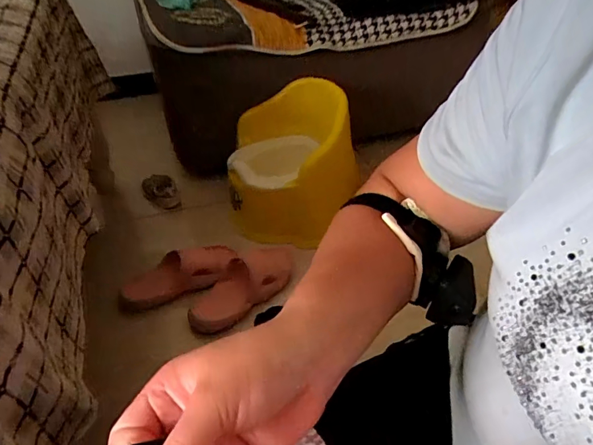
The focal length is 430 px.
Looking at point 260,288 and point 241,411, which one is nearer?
point 241,411

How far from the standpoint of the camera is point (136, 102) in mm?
1321

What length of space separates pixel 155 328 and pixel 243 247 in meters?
0.273

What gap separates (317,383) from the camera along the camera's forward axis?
0.232 metres

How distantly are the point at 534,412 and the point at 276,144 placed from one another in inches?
36.65

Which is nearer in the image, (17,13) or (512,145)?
(512,145)

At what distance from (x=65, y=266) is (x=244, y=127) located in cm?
77.8

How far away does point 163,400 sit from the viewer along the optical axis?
0.702 feet

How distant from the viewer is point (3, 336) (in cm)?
35.2

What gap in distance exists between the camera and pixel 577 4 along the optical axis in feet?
0.660

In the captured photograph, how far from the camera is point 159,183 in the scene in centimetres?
114.2

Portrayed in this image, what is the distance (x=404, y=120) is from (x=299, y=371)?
125.5cm

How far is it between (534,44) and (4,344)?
0.431 meters

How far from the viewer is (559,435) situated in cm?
20.1

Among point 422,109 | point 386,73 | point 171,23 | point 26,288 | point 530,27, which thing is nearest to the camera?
point 530,27

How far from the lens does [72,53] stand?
840 millimetres

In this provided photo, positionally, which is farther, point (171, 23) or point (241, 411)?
point (171, 23)

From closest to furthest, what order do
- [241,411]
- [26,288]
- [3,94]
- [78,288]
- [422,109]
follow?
1. [241,411]
2. [26,288]
3. [3,94]
4. [78,288]
5. [422,109]

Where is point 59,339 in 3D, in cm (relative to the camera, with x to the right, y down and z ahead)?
(-26.9, 13.3, 48.7)

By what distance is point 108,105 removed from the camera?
4.010 ft

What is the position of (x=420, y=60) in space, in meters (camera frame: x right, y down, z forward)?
(0.334, -0.435, 1.152)

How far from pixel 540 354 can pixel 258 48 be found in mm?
1047

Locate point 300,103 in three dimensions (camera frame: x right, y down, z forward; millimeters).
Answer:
(12, -324, 1164)
